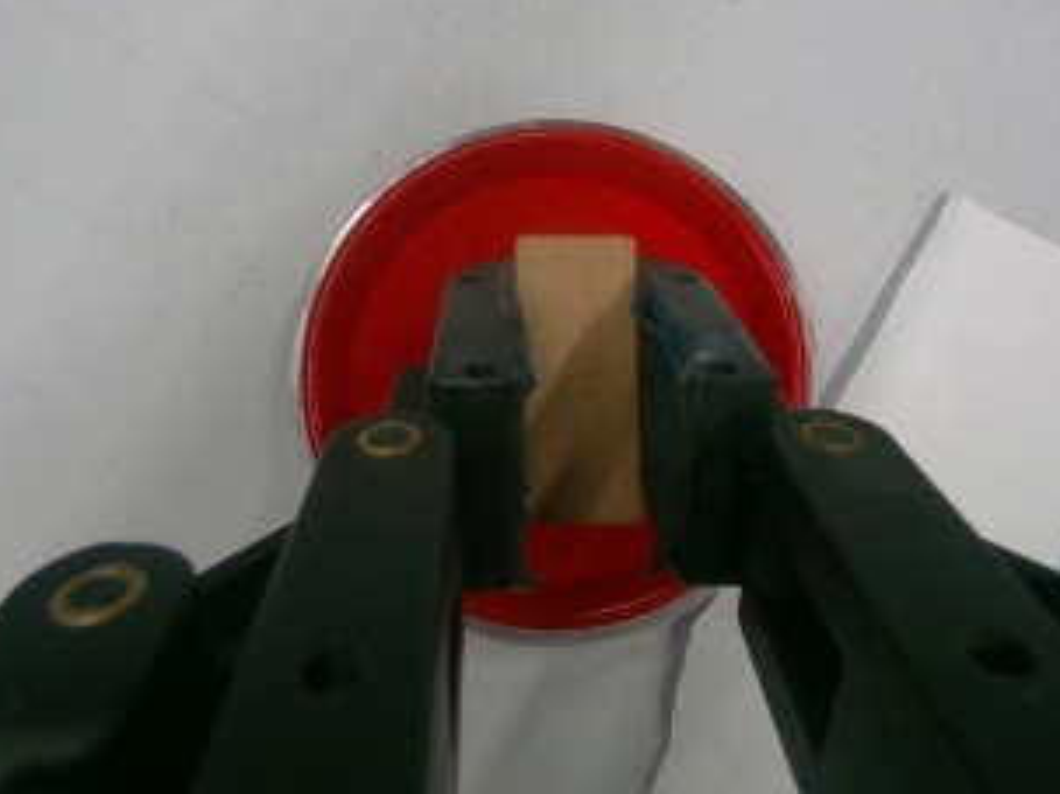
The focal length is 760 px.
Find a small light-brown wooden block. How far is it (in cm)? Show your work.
Location: (575, 271)
Endpoints: (574, 238), (582, 521)
Size in pixels = √((582 - 574)² + (521 - 238)²) = 283 px
Physical size ≈ 3.4 cm
Depth = focal length × physical size / size in pixels = 760 × 3.4 / 283 = 9.1 cm
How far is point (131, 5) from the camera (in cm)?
13.6
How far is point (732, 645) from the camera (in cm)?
12.1
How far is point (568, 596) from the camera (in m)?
0.111
